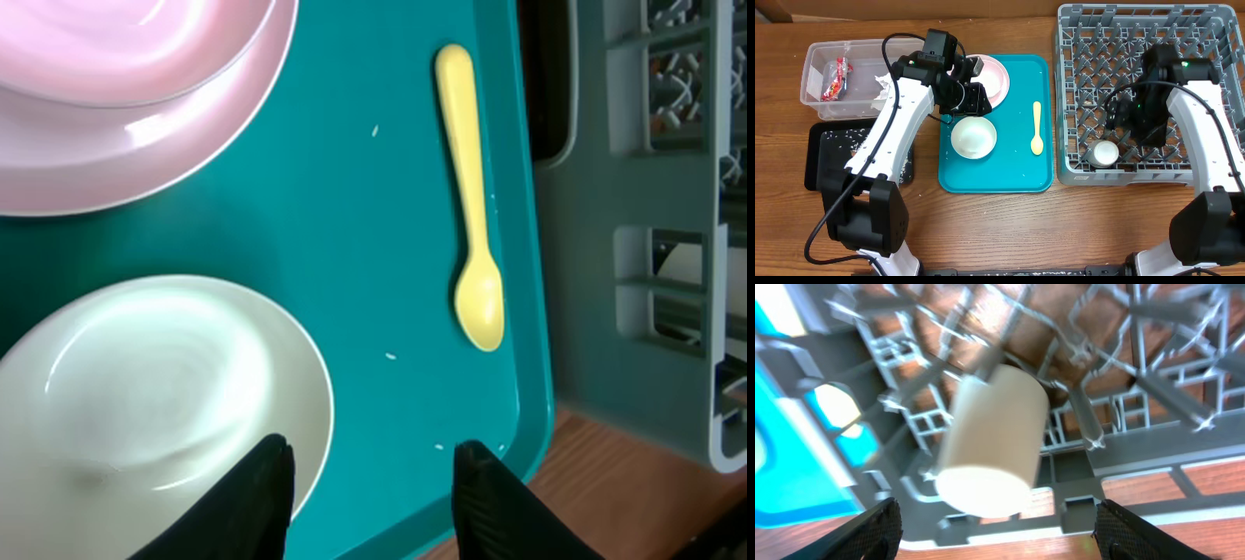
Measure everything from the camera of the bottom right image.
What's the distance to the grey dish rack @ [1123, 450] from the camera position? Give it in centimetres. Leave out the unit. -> 20.3
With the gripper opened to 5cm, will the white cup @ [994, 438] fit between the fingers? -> Nope.
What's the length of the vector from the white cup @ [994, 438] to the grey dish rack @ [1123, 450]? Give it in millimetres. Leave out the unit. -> 121
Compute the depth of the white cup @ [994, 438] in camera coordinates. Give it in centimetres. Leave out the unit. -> 14.3
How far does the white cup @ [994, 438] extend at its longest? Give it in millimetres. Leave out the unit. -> 101
